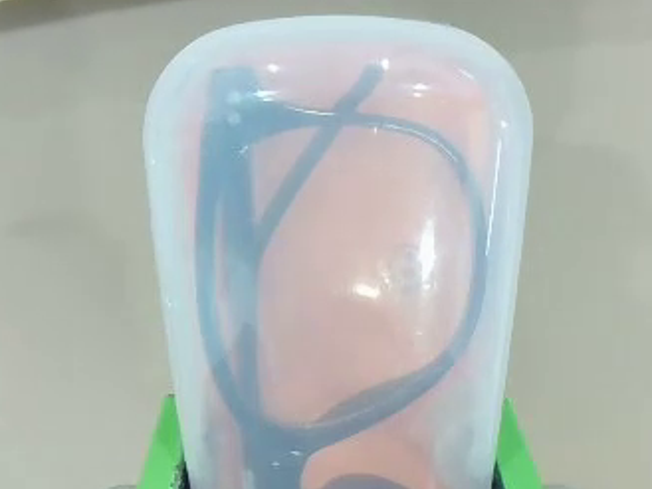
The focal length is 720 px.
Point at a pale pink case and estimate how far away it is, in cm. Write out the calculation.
Pixel: (335, 262)
Opposite edges: (171, 352), (506, 352)
Size in the image = 506 - 171 = 335 px
Physical size ≈ 5.4 cm
Distance from the camera = focal length × physical size / size in the image = 720 × 5.4 / 335 = 11.6 cm
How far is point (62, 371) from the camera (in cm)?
30.9
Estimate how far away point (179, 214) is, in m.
0.10
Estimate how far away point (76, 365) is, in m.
0.31
